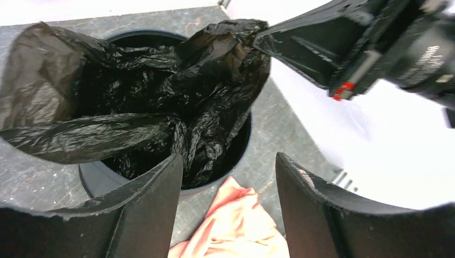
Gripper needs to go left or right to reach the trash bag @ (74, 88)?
left
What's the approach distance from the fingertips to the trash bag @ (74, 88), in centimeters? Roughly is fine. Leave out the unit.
9
